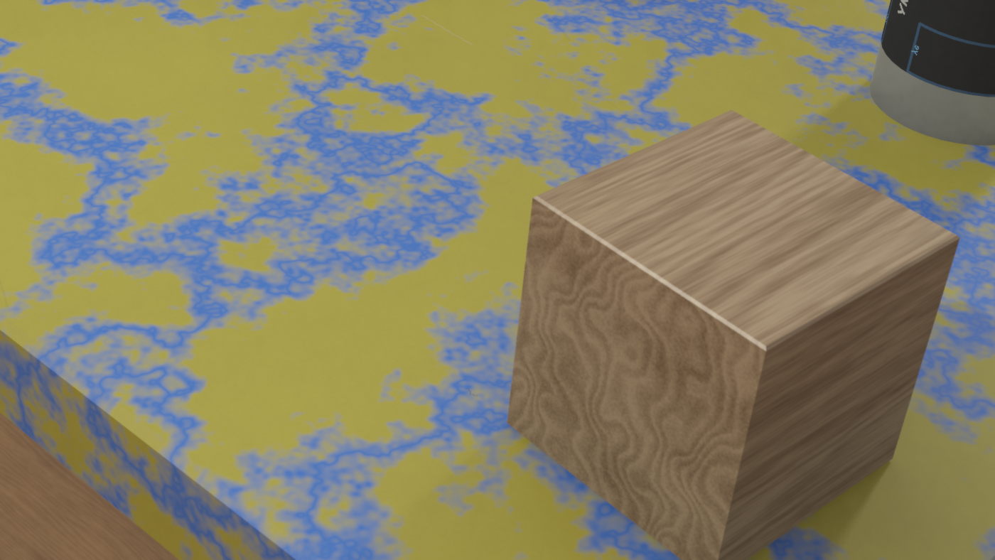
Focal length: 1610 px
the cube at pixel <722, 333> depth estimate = 27 cm
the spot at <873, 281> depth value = 28 cm
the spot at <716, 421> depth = 28 cm
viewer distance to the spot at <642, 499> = 30 cm
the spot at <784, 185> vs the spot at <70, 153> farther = the spot at <70, 153>
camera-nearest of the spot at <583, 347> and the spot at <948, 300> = the spot at <583, 347>
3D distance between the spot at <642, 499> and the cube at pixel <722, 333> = 5 cm
